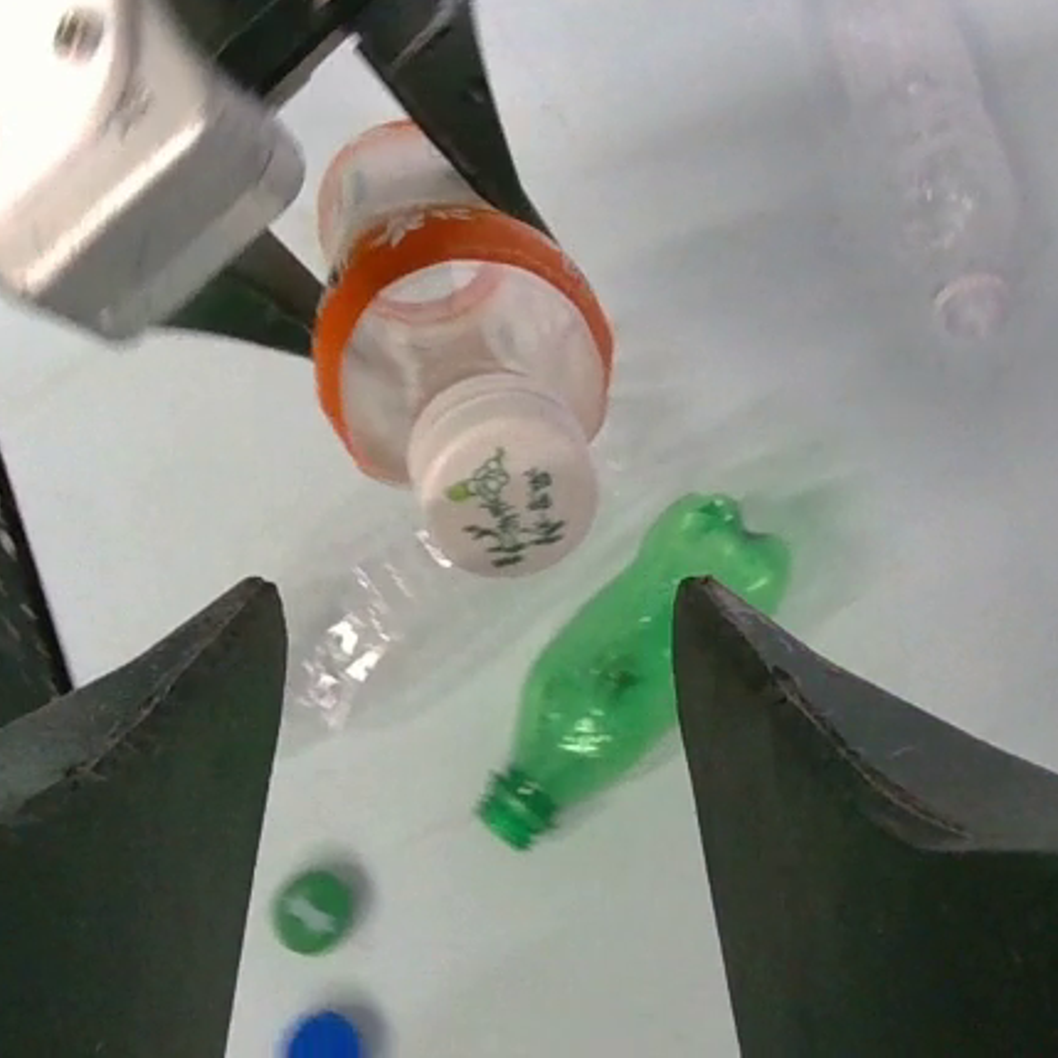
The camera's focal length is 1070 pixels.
Does the white cap at 496,452 measure wider than 6 centimetres across? Format: JSON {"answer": false}
Does the green cap at 314,898 measure wider than 5 centimetres across? Format: JSON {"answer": false}
